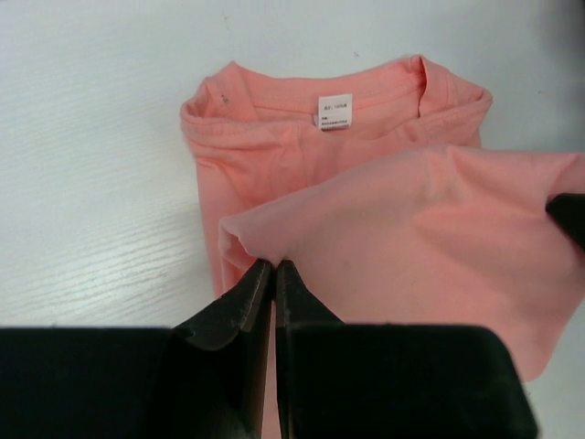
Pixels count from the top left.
Q1. From the camera, how far is the surface at column 367, row 33, in millimetres?
A1. About 279 mm.

Q2. Camera-to-surface at column 100, row 66 range, in millimetres?
A2. 234 mm.

Q3. Depth of the surface at column 293, row 30 from the viewer, in millimetres?
A3. Depth: 265 mm.

Q4. Tell me the distance from the viewpoint to the surface at column 431, row 293. (Unit: millimetres)
A4. Looks like 231 mm.

Q5. If I'm looking through this camera, how far away is the surface at column 170, row 126, in millimetres?
A5. Around 243 mm.

Q6. Work out how far the surface at column 82, row 256 is from the camera's viewpoint. (Unit: millimetres)
A6. Looks like 228 mm.

Q7. How far is the surface at column 194, row 296 from me, looking through this camera, in millimetres?
A7. I'd estimate 243 mm.

